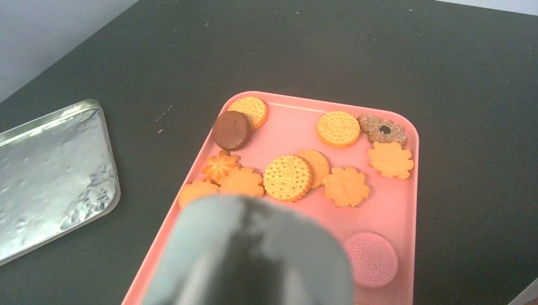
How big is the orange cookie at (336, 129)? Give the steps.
Real size ≈ 4.6 cm
Opposite edges: (316, 129), (360, 129)
Size in pixels = 360 - 316 = 44 px
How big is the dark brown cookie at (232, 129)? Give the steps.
Real size ≈ 4.4 cm
Opposite edges: (217, 145), (246, 116)
Size in pixels = √((246 - 217)² + (145 - 116)²) = 41 px
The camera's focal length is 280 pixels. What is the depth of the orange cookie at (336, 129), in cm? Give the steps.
Distance from the camera = focal length · real size / size in pixels = 280 · 4.6 / 44 = 29.3 cm
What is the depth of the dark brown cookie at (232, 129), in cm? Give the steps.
Distance from the camera = focal length · real size / size in pixels = 280 · 4.4 / 41 = 30.0 cm
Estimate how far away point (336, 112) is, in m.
0.308
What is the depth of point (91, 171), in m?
0.314
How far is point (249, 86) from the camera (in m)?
0.366
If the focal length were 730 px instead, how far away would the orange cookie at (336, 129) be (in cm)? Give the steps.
Distance from the camera = focal length · real size / size in pixels = 730 · 4.6 / 44 = 76.3 cm
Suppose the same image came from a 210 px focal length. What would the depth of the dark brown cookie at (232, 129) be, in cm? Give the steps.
Distance from the camera = focal length · real size / size in pixels = 210 · 4.4 / 41 = 22.5 cm
